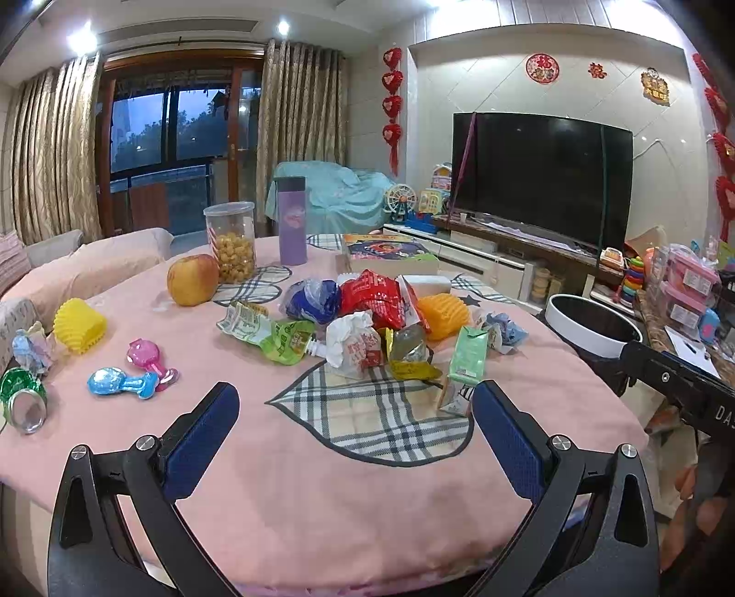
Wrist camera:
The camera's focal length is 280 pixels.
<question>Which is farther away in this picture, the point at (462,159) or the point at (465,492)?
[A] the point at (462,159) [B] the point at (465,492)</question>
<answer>[A] the point at (462,159)</answer>
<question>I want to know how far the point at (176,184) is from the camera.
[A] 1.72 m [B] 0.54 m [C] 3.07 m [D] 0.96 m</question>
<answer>[C] 3.07 m</answer>
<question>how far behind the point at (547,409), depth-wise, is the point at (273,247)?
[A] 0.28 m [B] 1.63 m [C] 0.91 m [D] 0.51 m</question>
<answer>[D] 0.51 m</answer>
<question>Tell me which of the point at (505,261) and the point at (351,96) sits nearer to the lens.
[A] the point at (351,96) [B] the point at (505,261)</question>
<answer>[B] the point at (505,261)</answer>
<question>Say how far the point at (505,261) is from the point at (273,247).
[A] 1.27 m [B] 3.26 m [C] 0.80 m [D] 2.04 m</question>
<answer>[A] 1.27 m</answer>
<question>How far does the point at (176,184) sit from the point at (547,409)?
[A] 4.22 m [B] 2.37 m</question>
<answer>[A] 4.22 m</answer>
